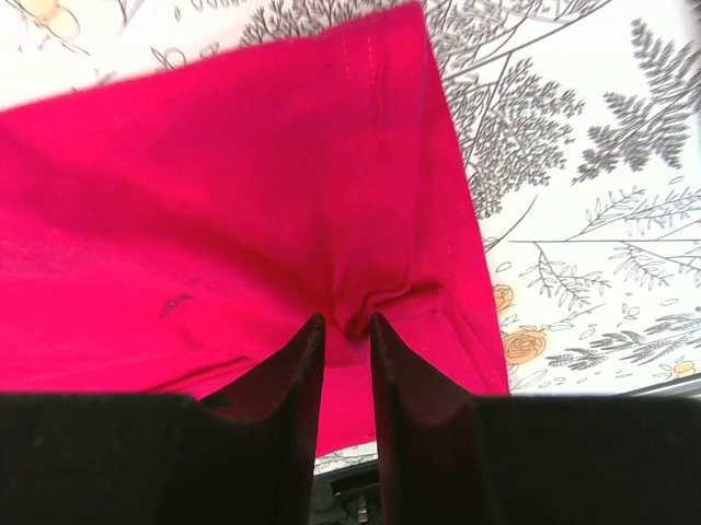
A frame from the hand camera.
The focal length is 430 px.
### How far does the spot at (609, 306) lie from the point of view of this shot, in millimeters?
206 millimeters

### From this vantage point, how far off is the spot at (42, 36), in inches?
4.8 inches

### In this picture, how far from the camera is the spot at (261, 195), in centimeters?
15.3 centimeters

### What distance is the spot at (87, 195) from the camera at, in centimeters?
14.6 centimeters

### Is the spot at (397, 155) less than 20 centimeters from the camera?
yes

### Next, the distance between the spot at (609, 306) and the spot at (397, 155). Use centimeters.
13.6 centimeters

